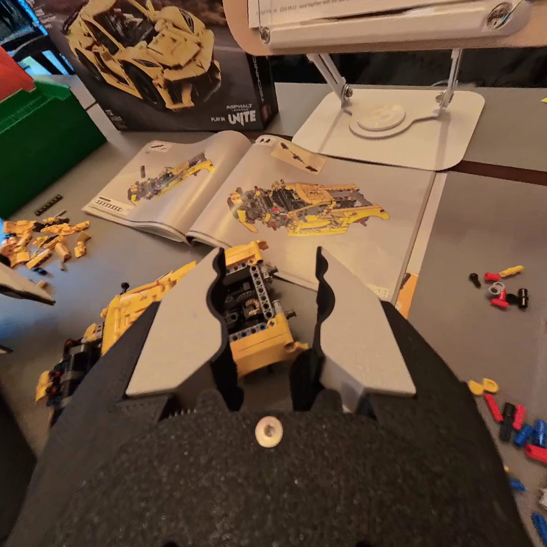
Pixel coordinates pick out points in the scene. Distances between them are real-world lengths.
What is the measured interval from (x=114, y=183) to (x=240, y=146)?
0.26 metres

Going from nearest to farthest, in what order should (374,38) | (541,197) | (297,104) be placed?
(374,38), (541,197), (297,104)

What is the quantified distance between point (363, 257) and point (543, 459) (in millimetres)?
177

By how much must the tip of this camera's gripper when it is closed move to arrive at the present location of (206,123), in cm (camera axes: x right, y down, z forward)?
(-12.2, -26.2, 27.2)

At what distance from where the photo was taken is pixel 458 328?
188mm

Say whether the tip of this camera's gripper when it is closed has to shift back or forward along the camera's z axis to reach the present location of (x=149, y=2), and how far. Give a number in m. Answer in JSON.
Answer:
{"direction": "forward", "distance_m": 0.152}

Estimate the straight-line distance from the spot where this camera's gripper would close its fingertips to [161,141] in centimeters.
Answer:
46.3

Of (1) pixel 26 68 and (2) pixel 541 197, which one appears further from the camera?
(1) pixel 26 68

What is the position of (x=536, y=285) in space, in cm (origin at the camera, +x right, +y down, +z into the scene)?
(21.7, 1.0, 19.0)

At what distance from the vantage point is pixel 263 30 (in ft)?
0.76

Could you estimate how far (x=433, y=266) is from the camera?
0.713 feet

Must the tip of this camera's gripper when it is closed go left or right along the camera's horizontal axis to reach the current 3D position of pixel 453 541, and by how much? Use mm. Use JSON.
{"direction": "right", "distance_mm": 29}

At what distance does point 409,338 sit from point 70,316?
0.38 metres

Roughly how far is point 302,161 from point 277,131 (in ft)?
0.39

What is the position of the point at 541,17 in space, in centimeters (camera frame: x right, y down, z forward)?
(17.4, -16.6, 14.9)

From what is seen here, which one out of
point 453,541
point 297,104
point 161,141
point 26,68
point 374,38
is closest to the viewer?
point 453,541

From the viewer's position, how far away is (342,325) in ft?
0.27

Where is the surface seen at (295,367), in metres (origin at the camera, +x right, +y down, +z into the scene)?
(0.020, 0.083, 0.203)

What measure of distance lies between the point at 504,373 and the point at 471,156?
9.51 inches

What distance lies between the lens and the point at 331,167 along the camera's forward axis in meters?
0.31

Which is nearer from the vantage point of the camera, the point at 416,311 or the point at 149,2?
the point at 416,311

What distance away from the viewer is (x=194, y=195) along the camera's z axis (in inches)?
12.17

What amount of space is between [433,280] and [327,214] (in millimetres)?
129

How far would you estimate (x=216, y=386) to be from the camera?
73 millimetres

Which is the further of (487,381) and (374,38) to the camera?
(374,38)

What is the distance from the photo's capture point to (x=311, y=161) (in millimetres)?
315

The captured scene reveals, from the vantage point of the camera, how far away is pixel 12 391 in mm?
260
